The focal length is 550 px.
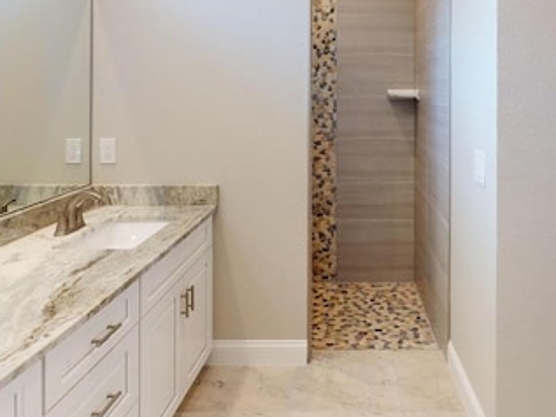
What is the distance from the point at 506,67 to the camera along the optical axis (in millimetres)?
1959

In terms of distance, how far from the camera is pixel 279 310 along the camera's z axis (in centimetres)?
306

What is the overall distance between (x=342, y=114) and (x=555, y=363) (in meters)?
2.61

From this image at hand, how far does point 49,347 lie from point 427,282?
286 centimetres

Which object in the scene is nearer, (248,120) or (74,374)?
(74,374)

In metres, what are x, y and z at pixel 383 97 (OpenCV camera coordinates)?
(0.82, -0.88, 4.25)

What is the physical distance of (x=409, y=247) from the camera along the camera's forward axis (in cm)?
440

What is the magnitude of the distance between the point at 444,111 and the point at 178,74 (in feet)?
4.84

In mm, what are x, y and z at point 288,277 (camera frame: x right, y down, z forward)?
(58, 368, 3036)

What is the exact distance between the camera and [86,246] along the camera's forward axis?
8.22 ft

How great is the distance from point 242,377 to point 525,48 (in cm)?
206

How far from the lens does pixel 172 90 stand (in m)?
2.94

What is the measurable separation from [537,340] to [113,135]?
225cm

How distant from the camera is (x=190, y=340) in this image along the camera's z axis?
8.54ft

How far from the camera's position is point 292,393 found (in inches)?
109

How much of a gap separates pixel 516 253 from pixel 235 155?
1508 mm

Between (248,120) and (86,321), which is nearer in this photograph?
(86,321)

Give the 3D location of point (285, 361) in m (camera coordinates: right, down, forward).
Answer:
(0.04, 0.82, 3.06)

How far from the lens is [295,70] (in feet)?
9.44

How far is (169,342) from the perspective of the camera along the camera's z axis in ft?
7.56

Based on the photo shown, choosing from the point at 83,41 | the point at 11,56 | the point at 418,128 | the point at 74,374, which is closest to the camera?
the point at 74,374

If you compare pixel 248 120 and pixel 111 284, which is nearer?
pixel 111 284

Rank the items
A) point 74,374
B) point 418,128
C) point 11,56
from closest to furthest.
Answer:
point 74,374 → point 11,56 → point 418,128
